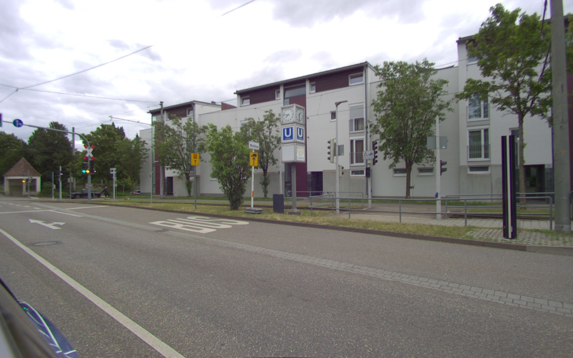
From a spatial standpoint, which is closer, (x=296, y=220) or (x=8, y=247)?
(x=8, y=247)

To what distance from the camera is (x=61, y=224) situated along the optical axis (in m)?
11.9

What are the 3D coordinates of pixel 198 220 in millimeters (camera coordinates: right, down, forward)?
(-3544, 1763, 12596)

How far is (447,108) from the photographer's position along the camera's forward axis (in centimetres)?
2172

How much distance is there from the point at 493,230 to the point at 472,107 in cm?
1606

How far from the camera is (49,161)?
5204 cm

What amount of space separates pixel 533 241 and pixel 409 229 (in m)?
2.59

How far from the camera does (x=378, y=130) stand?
21.7 m

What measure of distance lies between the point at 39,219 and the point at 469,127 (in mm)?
25843

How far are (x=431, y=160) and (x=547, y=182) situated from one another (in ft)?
23.8

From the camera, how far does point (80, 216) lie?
1522 cm

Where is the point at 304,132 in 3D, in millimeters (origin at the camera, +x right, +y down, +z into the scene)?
(964, -1901, 12937)

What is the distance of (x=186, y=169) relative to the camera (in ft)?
117

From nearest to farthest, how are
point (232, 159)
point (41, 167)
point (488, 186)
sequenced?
point (232, 159), point (488, 186), point (41, 167)

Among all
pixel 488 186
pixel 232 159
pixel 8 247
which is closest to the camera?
pixel 8 247

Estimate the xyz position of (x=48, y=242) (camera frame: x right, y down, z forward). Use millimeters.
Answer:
(-6405, 1712, 8161)

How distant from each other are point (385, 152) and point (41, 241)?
18.7 metres

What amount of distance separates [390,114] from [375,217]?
9.61m

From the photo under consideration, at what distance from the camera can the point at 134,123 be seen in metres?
30.6

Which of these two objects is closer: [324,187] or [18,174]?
[324,187]

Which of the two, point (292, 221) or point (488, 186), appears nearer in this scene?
point (292, 221)

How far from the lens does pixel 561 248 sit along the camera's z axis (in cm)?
582

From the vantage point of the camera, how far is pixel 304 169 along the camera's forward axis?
2741 centimetres
